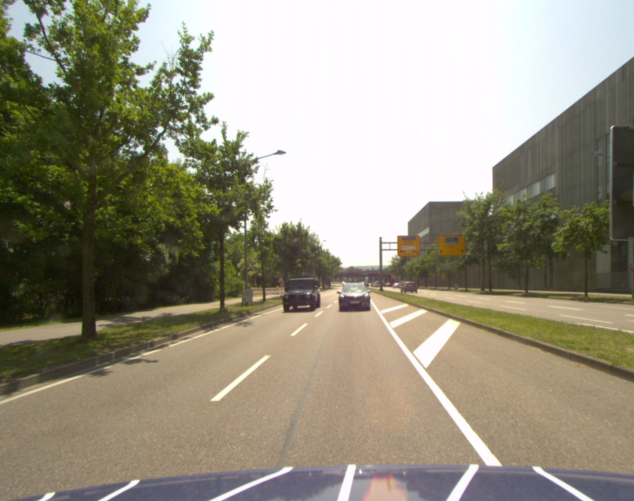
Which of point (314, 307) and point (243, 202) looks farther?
point (314, 307)

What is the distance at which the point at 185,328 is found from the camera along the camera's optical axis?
1348cm

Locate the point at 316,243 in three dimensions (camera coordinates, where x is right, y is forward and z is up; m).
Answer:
(0.19, 50.00, 0.75)

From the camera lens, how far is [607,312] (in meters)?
16.0

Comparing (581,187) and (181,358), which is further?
(581,187)

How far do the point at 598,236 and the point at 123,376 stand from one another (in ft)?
103

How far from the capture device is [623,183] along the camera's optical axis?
5.83 meters

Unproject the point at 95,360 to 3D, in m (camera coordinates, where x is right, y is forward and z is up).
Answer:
(-4.62, 7.95, -2.37)

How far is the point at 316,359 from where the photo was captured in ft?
25.5

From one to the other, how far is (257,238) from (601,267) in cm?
3502

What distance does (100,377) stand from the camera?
7084mm

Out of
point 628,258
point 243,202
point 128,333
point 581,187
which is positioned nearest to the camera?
point 128,333

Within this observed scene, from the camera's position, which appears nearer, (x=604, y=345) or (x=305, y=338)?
(x=604, y=345)

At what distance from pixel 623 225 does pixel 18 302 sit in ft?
88.9

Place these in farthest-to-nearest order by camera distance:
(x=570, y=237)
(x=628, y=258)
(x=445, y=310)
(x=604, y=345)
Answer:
1. (x=628, y=258)
2. (x=570, y=237)
3. (x=445, y=310)
4. (x=604, y=345)

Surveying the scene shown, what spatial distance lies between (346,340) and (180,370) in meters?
4.48

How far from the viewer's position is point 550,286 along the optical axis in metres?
43.8

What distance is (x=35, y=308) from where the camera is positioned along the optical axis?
22843 millimetres

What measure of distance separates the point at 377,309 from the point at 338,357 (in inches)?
505

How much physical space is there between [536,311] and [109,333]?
18.1m

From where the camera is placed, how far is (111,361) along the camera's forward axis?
806cm

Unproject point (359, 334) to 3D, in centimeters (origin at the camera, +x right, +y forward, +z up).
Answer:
(139, 1114, -266)

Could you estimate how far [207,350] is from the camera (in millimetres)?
9564
